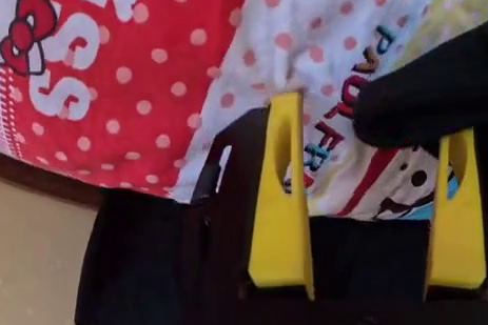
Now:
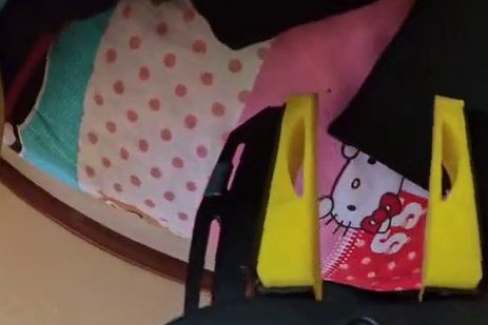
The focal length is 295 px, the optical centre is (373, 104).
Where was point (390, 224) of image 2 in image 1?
[45, 59]
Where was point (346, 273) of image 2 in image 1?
[30, 158]
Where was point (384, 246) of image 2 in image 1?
[52, 107]
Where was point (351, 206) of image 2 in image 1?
out of view
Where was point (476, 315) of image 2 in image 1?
on the gripper
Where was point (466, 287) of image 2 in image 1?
on the gripper
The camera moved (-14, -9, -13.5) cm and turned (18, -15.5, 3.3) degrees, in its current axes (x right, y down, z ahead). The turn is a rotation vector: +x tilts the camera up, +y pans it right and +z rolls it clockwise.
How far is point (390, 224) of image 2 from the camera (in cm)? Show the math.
Same point in image 1: (45, 59)
Lens distortion: too large to triangulate
Estimated depth ~ 25.7 cm
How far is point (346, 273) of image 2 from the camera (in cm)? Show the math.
Same point in image 1: (30, 158)
Lens distortion: too large to triangulate
Estimated depth ~ 26.5 cm
